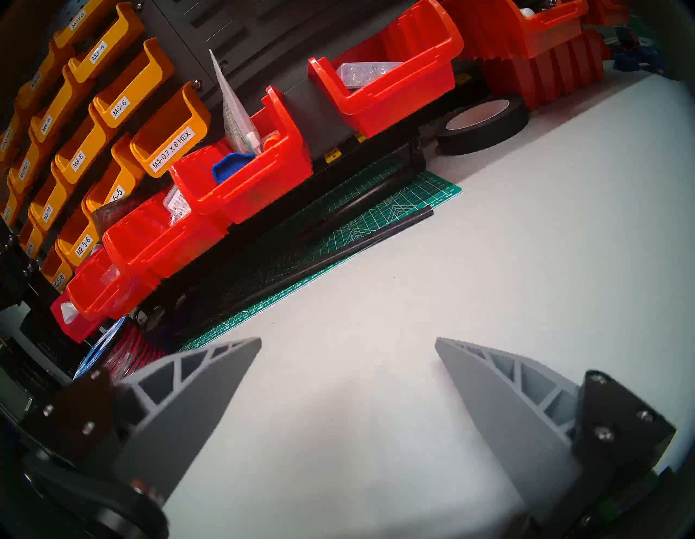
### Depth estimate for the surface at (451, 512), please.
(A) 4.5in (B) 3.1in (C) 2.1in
(B) 3.1in

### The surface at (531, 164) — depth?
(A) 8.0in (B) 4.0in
(A) 8.0in

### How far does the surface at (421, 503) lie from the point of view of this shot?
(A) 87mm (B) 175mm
(A) 87mm

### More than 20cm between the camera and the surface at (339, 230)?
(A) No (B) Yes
(B) Yes

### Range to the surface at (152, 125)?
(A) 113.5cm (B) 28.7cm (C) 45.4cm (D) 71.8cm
(B) 28.7cm

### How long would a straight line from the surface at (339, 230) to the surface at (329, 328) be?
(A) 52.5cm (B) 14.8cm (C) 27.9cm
(B) 14.8cm

